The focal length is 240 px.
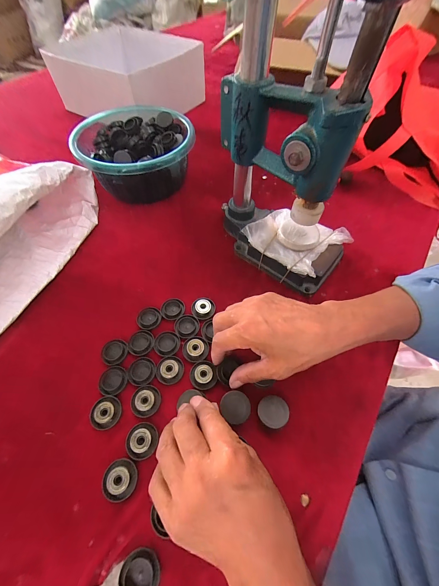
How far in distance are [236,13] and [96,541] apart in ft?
5.037

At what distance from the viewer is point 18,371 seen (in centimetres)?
29.1

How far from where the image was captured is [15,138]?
57.4cm

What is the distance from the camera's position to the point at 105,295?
34.2cm

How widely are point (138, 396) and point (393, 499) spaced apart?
32.1cm

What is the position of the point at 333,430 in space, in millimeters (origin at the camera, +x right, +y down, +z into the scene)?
(125, 150, 259)

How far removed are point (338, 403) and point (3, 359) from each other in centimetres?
40.7

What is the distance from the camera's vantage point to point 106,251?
0.381 meters

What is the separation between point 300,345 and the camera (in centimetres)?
21.9

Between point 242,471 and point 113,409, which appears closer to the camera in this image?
point 242,471

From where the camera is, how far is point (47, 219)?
42.1 cm

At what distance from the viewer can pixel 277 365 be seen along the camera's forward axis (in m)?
0.228

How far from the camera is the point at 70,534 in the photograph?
219mm

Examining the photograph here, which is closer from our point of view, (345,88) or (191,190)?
(345,88)

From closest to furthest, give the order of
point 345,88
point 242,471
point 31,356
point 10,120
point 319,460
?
1. point 242,471
2. point 345,88
3. point 319,460
4. point 31,356
5. point 10,120

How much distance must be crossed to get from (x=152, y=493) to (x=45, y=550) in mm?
127

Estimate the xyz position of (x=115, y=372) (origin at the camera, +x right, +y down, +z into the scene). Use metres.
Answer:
(-0.125, 0.096, 0.286)

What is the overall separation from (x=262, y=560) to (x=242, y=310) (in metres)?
0.189

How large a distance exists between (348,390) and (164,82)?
0.791m

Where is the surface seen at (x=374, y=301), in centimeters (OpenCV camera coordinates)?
(16.6, 0.9, 25.3)

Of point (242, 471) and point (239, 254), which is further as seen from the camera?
point (239, 254)

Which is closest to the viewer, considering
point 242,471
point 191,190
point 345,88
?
point 242,471

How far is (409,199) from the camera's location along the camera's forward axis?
45.6 cm
